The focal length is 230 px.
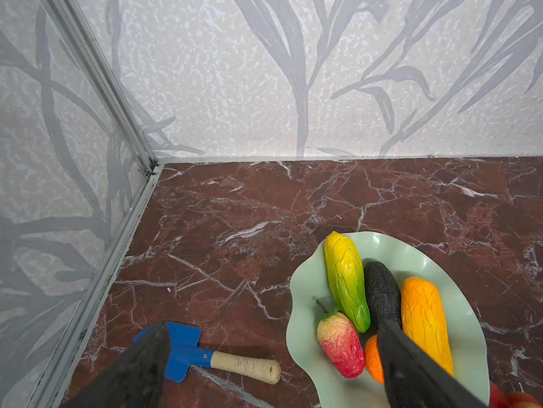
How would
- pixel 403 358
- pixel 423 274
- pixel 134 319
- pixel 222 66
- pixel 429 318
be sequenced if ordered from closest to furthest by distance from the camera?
pixel 403 358, pixel 429 318, pixel 423 274, pixel 134 319, pixel 222 66

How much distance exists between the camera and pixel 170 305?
1.170 feet

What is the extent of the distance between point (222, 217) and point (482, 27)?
1.813ft

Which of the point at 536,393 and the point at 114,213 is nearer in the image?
the point at 536,393

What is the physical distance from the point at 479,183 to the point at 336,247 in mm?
402

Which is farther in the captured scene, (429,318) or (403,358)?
(429,318)

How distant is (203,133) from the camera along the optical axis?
54.5cm

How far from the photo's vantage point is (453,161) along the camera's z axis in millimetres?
524

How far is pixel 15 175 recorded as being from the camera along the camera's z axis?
0.319 metres

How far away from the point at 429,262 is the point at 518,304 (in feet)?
0.521

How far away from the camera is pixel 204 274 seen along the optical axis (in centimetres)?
38.5

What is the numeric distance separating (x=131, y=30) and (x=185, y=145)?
0.743 ft

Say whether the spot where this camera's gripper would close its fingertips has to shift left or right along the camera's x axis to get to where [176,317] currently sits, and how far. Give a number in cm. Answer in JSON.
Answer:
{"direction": "left", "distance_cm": 14.2}

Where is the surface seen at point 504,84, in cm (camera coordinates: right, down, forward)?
(46.1, -22.0, 44.8)

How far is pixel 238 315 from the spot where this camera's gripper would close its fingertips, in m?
0.275

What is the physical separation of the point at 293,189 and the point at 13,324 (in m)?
0.475

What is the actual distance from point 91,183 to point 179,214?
0.171 meters

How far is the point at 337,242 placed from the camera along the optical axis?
31.6 centimetres

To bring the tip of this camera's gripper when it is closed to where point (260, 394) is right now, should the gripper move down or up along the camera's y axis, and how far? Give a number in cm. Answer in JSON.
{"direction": "down", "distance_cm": 17.3}

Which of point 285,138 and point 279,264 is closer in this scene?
point 279,264

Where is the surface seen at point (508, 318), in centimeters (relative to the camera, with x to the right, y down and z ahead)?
(34.2, 15.4, 32.7)

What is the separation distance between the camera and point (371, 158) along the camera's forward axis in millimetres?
562

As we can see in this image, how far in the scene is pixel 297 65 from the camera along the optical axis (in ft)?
1.426

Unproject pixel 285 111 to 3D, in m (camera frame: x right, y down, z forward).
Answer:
(0.031, -0.190, 0.499)

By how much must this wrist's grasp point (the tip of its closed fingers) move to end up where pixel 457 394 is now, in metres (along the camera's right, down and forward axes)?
(0.048, -0.005, -0.036)

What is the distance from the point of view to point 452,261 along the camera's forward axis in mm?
381

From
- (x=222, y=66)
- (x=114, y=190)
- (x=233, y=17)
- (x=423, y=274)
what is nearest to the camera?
(x=423, y=274)
